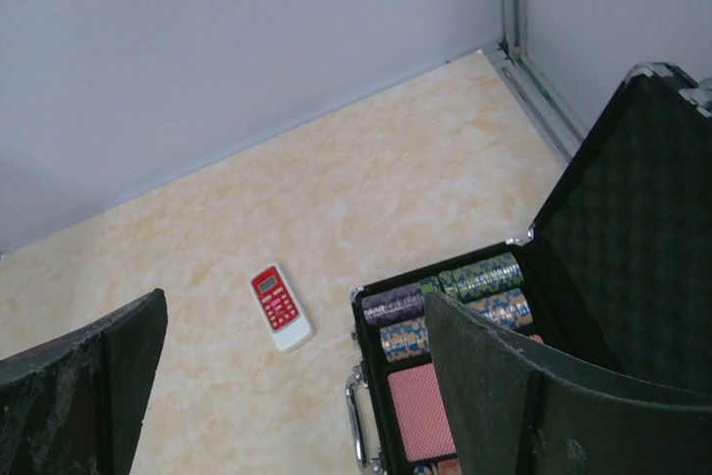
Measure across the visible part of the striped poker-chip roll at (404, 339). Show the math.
Real span ≈ 3.6 cm
Edge pixels: (400, 323), (408, 356)
Span in pixels = √((408 − 400)² + (356 − 323)²) = 34 px
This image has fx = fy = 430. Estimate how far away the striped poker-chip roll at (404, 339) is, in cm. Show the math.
Distance from the camera = focal length × real span ÷ span in pixels = 430 × 3.6 ÷ 34 = 45.5 cm
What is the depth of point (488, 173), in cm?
58.2
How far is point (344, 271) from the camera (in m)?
0.590
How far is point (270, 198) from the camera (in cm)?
72.7
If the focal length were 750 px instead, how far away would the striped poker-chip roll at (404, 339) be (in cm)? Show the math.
Distance from the camera = focal length × real span ÷ span in pixels = 750 × 3.6 ÷ 34 = 79.4 cm
